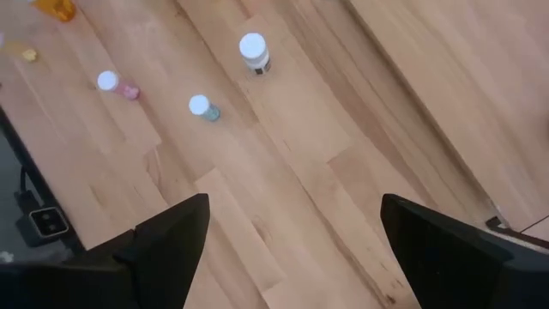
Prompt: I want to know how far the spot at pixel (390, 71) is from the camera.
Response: 39.6 cm

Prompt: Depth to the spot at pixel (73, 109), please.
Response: 43.9 cm

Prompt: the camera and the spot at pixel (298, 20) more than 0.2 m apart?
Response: Yep

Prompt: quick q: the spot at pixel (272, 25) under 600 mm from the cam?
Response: Yep

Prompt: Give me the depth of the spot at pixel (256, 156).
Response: 41.0 cm

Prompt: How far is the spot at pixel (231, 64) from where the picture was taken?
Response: 41.8 cm

